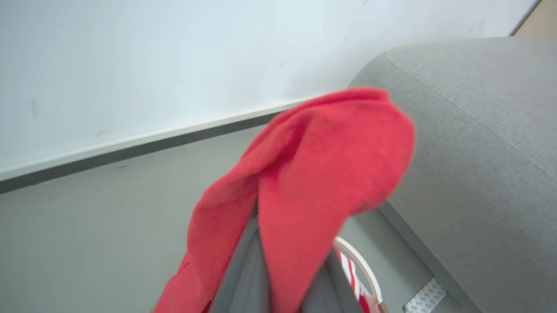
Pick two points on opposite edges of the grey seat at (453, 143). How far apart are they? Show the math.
True size ≈ 51.3 cm
Edge pixels: (453, 41), (453, 296)
Size in pixels = 296 - 41 = 255 px
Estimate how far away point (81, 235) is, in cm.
42.7
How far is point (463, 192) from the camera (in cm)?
31.8
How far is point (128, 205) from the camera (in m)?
0.483
